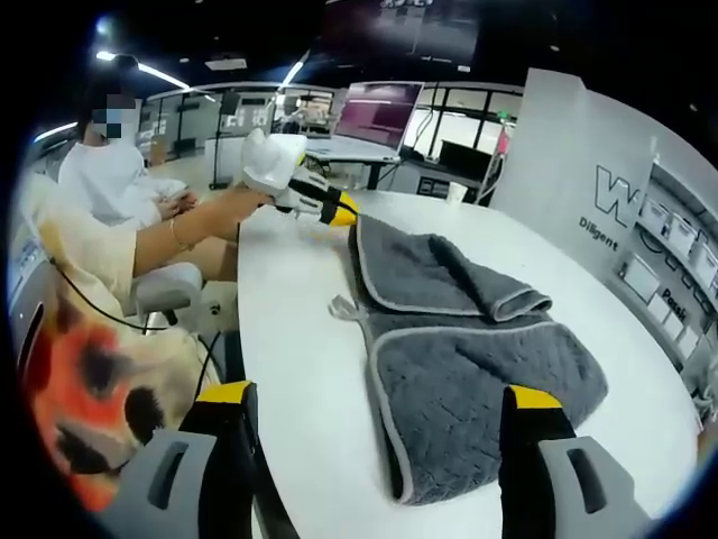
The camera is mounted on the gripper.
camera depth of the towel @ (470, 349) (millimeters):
232
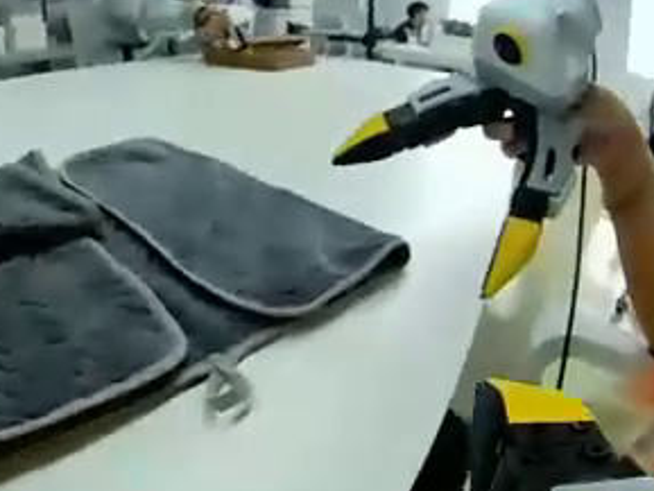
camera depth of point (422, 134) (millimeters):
341
